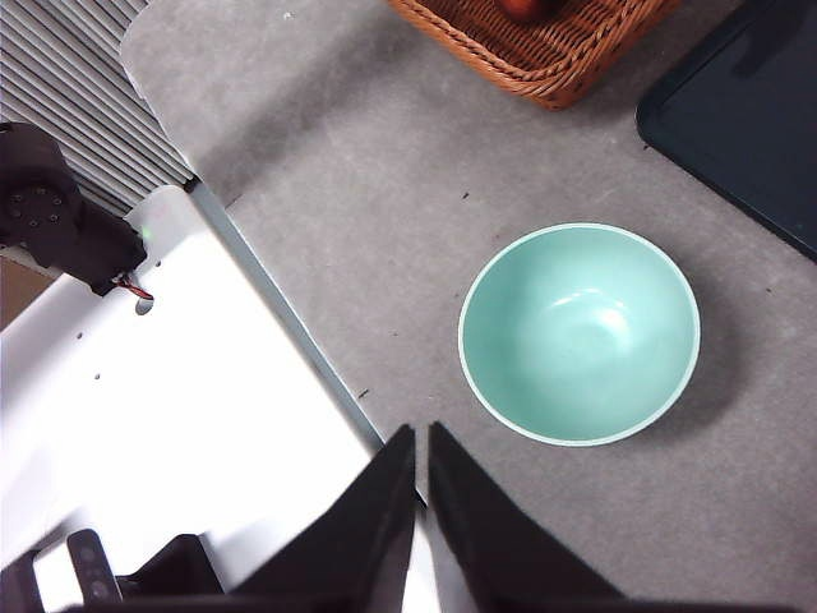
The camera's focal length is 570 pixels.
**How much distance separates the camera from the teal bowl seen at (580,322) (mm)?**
346 millimeters

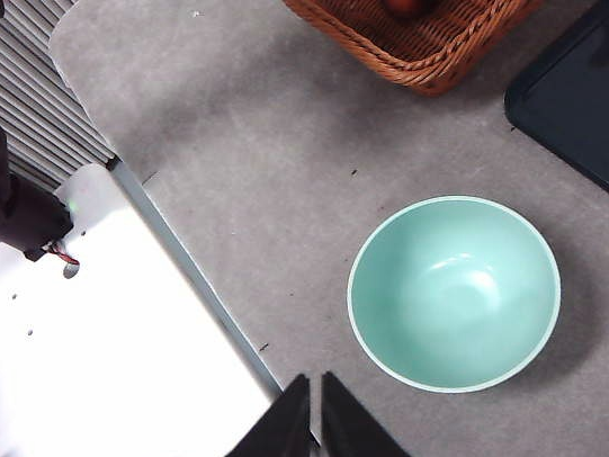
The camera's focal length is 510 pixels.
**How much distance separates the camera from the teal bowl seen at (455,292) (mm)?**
345 millimeters

